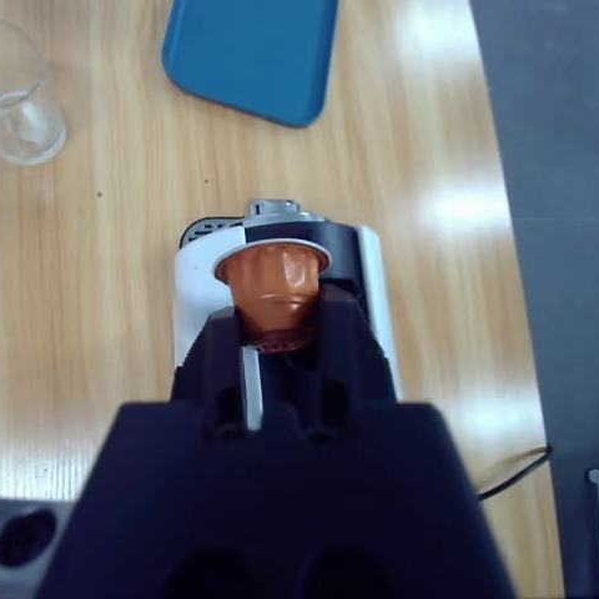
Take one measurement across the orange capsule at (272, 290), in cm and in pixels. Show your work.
Real size ≈ 3.2 cm
Opposite edges: (272, 242), (272, 352)
Size in pixels = 352 − 242 = 110 px
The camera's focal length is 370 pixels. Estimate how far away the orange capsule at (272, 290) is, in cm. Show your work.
Distance = focal length × real size / size in pixels = 370 × 3.2 / 110 = 10.8 cm
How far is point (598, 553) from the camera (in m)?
1.344
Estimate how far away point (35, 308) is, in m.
0.313
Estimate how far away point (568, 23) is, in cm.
160.6
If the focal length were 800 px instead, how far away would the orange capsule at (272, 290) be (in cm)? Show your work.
Distance = focal length × real size / size in pixels = 800 × 3.2 / 110 = 23.3 cm
